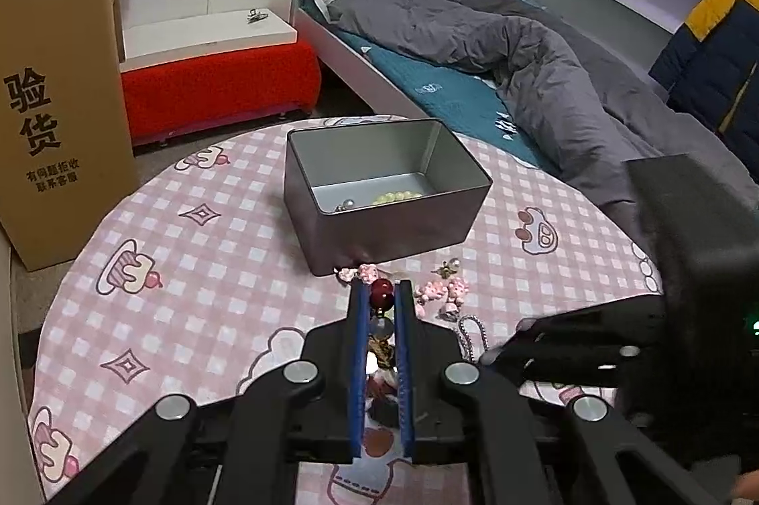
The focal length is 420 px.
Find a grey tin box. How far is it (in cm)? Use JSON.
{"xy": [365, 162], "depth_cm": 37.1}
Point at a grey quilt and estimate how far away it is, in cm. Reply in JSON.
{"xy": [566, 90], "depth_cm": 96.4}
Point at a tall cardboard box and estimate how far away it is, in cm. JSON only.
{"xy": [37, 165], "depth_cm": 74.9}
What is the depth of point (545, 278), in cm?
34.3
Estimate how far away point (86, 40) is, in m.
0.674
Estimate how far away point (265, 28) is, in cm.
139.4
